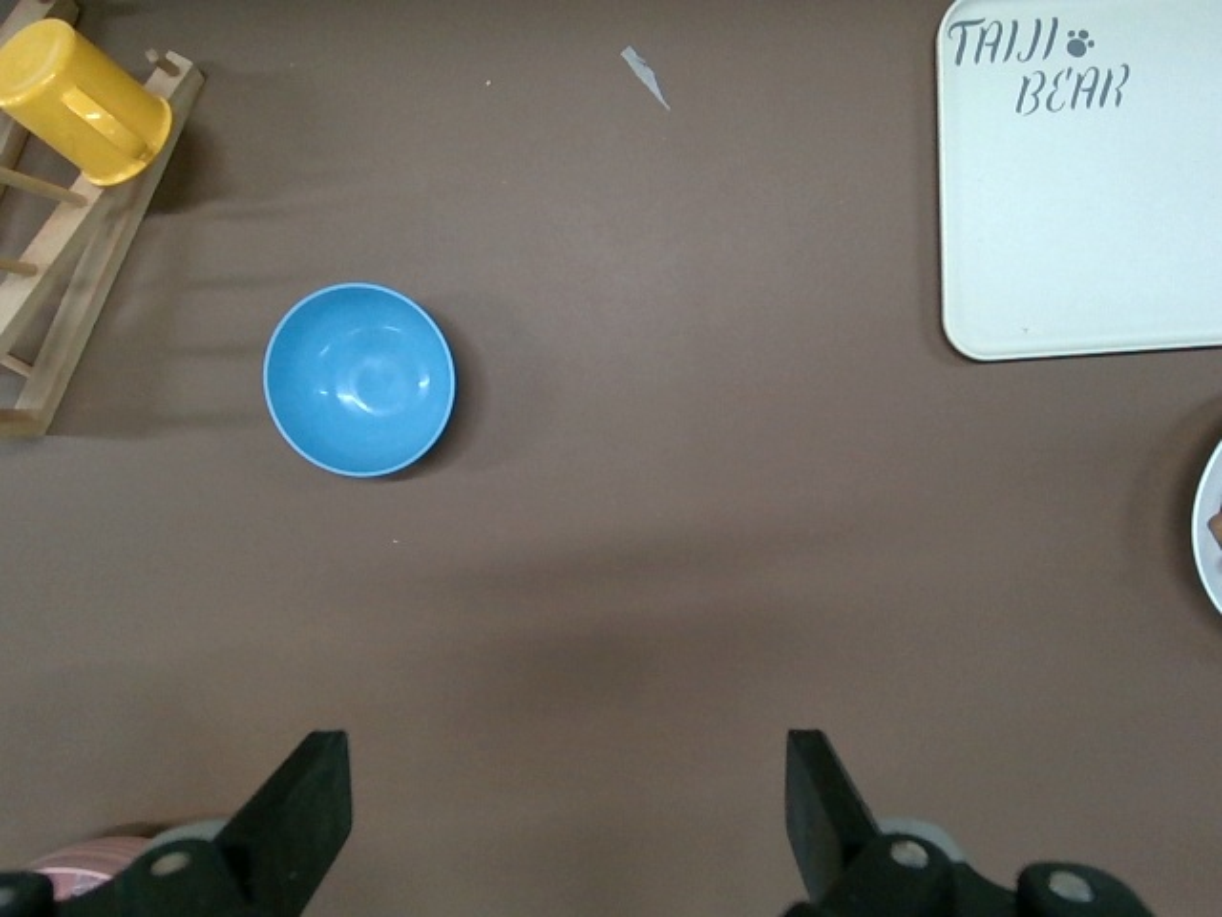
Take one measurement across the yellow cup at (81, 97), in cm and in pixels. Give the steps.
Real span ~ 6.6 cm
Edges: (46, 141), (112, 60)
Span in the image = sqrt((112 - 46)**2 + (141 - 60)**2) = 104 px
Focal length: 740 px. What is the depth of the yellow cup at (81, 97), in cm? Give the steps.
Depth = focal length * real span / span in the image = 740 * 6.6 / 104 = 47.0 cm
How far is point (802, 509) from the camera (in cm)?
56.9
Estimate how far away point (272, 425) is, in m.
0.57
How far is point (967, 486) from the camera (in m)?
0.57
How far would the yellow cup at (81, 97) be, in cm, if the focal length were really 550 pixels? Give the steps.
Depth = focal length * real span / span in the image = 550 * 6.6 / 104 = 34.9 cm
